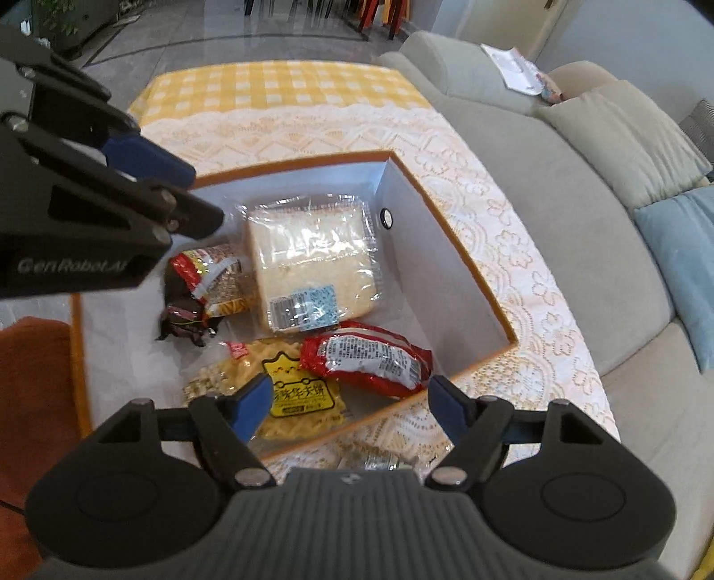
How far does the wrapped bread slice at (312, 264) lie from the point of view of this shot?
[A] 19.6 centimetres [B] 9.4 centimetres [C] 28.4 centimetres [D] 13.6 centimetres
C

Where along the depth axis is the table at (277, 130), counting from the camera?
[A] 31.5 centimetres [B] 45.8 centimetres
B

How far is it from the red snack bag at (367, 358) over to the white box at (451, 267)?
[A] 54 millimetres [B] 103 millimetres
B

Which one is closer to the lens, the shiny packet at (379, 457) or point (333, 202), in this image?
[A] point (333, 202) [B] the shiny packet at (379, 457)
B

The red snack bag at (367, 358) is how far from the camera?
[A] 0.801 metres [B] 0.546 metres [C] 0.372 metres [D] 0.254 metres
D

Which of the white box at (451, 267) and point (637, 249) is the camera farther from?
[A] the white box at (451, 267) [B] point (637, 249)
B

